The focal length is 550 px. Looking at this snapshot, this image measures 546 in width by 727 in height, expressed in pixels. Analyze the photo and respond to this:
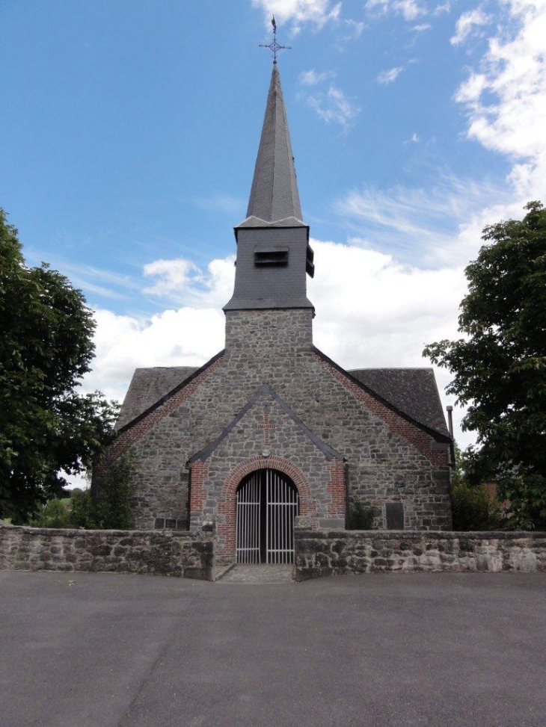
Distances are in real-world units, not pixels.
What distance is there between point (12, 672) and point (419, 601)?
5.52 meters

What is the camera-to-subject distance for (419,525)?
16031 millimetres

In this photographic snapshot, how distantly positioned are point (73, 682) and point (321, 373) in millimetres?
13414

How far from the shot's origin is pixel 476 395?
47.0ft

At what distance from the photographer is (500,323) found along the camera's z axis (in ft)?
48.2

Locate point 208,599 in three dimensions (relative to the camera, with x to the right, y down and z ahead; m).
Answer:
(-1.04, 3.79, 8.73)

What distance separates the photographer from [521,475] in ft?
43.4

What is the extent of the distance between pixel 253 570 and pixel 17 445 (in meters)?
7.00

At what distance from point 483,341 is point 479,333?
24cm

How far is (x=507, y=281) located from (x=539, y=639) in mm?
9974

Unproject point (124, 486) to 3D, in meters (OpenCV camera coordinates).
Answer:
(-4.60, 3.82, 16.89)

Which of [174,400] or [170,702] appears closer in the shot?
[170,702]

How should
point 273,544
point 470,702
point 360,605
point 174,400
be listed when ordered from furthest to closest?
1. point 174,400
2. point 273,544
3. point 360,605
4. point 470,702

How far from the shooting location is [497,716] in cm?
444

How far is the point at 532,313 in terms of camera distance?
1325 cm

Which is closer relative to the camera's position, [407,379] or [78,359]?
[78,359]

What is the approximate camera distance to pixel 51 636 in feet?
21.9

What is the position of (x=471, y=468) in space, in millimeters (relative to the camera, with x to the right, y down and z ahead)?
(5103, 2691, 14008)

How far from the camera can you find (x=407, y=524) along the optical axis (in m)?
16.1

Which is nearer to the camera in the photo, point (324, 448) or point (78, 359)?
point (324, 448)

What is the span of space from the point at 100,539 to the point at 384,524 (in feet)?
28.7

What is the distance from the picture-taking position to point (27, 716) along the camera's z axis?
4484 mm

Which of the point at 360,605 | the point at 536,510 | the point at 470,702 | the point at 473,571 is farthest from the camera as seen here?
the point at 536,510
